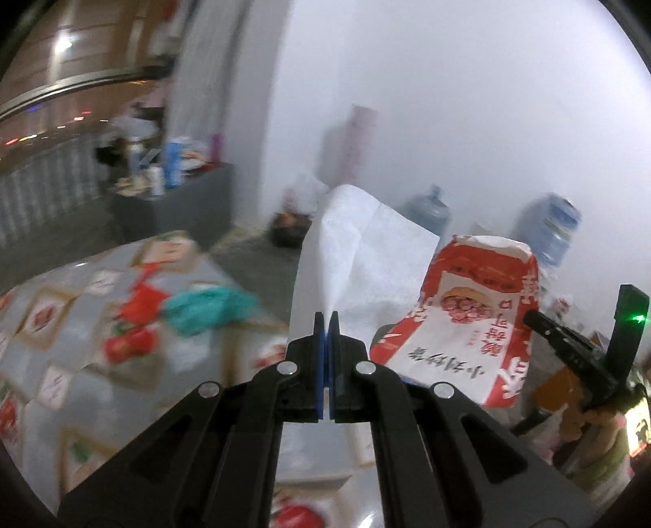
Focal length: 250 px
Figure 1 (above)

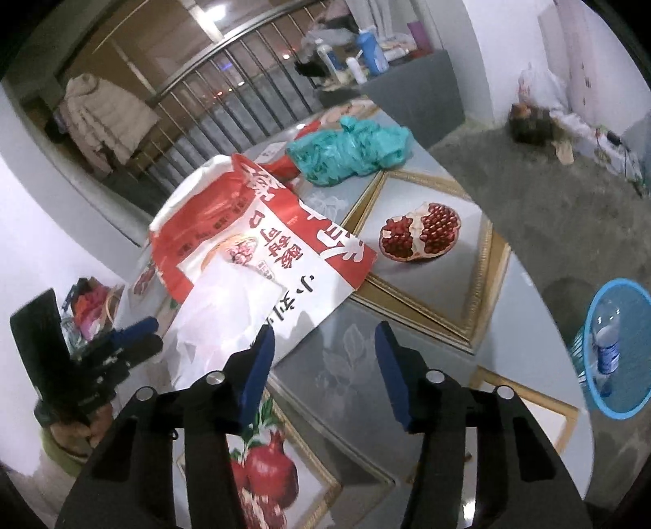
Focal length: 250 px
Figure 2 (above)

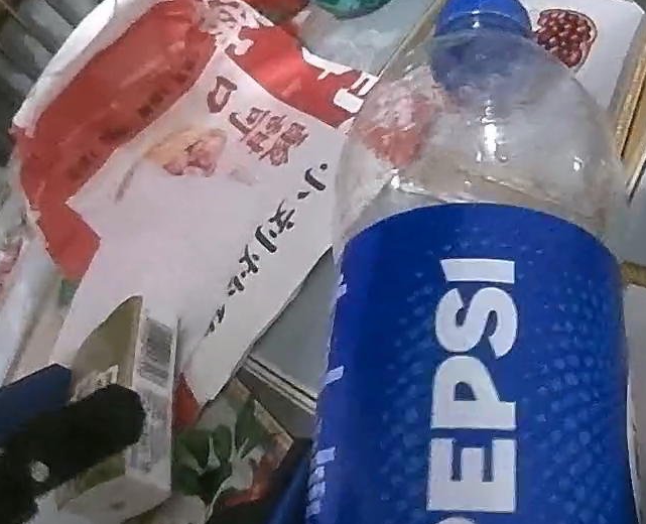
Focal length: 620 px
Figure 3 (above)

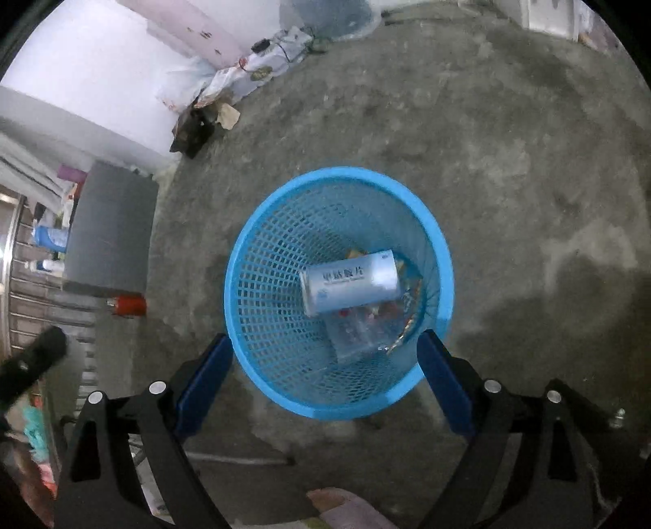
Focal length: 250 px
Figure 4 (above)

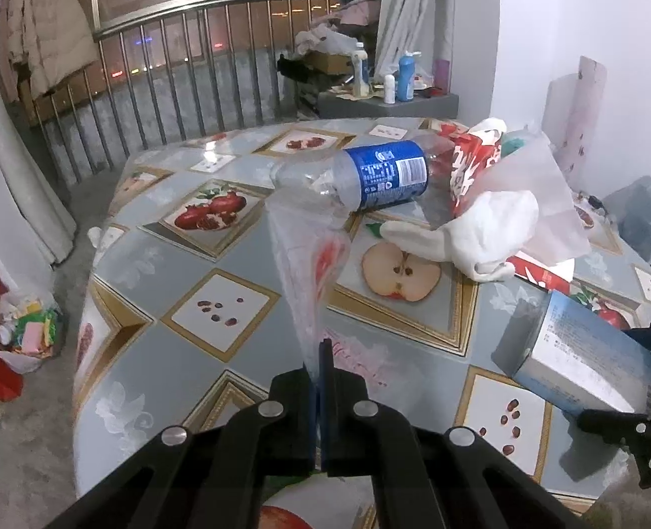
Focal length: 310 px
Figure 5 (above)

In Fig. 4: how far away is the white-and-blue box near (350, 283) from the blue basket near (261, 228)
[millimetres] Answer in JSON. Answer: {"value_mm": 143}
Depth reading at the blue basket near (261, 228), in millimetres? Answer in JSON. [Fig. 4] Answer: {"value_mm": 291}
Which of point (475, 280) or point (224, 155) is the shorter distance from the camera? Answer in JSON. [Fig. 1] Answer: {"value": "point (475, 280)"}
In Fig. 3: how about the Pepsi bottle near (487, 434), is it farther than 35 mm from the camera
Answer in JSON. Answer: {"value": true}
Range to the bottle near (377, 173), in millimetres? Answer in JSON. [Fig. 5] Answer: {"value_mm": 262}
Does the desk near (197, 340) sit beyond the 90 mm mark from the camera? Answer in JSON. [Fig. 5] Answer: {"value": true}
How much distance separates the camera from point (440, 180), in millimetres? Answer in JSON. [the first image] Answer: {"value_mm": 1331}
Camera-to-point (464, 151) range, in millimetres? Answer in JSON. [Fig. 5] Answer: {"value_mm": 241}
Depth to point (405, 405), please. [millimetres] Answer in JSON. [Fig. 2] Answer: {"value_mm": 68}
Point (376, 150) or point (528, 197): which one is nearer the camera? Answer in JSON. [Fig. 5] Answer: {"value": "point (528, 197)"}
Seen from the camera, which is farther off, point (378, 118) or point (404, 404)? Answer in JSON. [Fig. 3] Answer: {"value": "point (378, 118)"}
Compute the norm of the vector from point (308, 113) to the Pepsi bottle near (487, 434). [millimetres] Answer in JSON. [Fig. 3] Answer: {"value_mm": 211}
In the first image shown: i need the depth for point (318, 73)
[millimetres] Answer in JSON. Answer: {"value_mm": 1147}
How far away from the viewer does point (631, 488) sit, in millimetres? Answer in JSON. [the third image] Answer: {"value_mm": 88}
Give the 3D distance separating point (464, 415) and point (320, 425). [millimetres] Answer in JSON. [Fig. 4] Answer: {"value_mm": 439}
